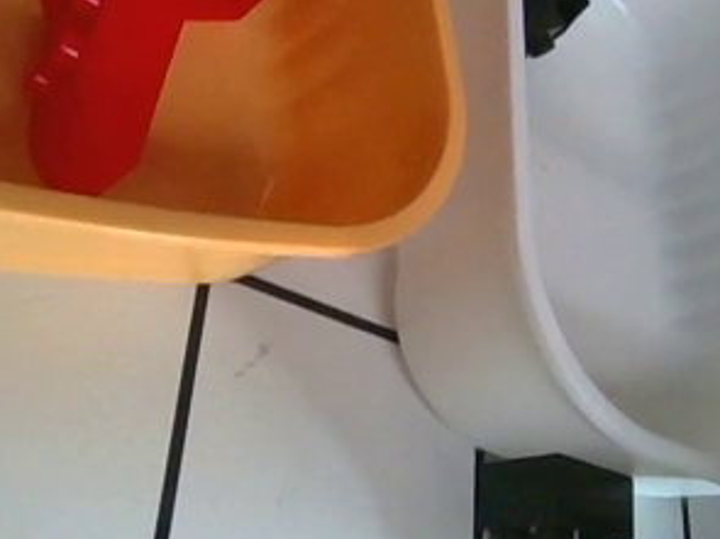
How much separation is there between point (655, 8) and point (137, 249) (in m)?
0.30

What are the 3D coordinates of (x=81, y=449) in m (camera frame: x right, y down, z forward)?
(-0.063, 0.041, 0.217)

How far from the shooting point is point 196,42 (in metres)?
0.27

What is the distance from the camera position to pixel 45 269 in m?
0.21

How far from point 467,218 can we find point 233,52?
0.09m

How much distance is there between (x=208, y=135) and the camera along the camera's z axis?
10.37 inches

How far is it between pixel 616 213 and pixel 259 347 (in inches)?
7.02

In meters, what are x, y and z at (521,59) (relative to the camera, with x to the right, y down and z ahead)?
(0.043, -0.056, 0.257)

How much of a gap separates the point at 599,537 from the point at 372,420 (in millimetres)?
70

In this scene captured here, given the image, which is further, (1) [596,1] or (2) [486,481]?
(1) [596,1]

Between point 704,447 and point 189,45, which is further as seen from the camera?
point 704,447

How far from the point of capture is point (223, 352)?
24.9 cm

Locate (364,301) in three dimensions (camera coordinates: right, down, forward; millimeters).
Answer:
(1, 9, 285)

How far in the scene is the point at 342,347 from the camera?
274mm

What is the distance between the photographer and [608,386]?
0.34 metres

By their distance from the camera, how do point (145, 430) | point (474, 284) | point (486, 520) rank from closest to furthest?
point (145, 430), point (474, 284), point (486, 520)

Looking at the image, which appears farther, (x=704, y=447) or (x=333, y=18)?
(x=704, y=447)

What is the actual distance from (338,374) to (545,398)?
0.06m

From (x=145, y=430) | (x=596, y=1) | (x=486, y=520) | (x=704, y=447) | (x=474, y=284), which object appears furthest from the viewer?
(x=596, y=1)

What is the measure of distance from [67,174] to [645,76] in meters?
0.28

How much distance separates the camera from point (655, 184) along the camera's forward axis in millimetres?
394

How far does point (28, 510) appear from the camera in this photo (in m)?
0.20

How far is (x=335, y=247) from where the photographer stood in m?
0.19
